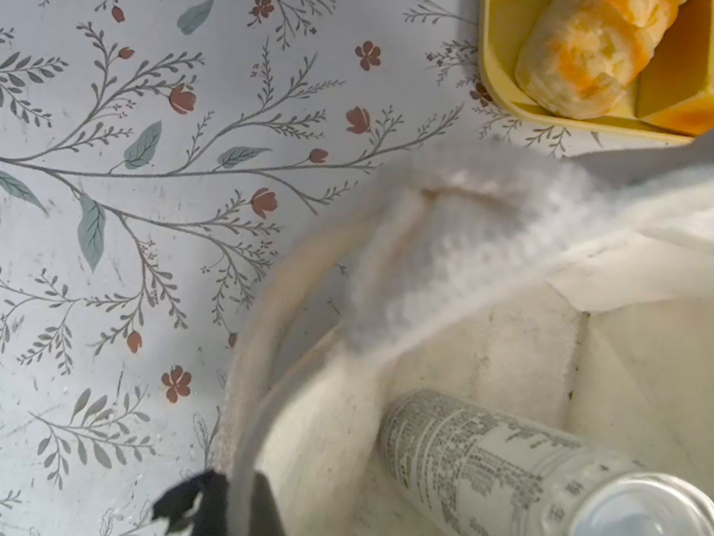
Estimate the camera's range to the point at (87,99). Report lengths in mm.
268 mm
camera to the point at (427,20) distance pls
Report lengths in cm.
33.4 cm
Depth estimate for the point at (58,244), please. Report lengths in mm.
260 mm
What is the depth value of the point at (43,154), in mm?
259 mm
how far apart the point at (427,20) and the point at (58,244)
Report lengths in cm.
25.6 cm
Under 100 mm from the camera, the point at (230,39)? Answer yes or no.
no
